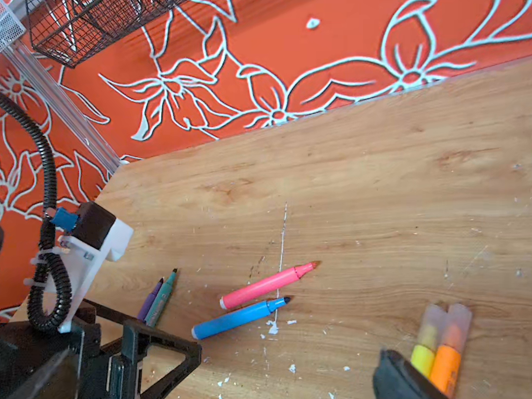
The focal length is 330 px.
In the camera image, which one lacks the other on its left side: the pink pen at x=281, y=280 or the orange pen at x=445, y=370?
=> The pink pen.
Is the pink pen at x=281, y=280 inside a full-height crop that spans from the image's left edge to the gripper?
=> No.
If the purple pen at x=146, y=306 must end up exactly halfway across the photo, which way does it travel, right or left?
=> Right.
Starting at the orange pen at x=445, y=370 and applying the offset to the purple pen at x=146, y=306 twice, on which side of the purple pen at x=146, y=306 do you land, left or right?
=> Left.
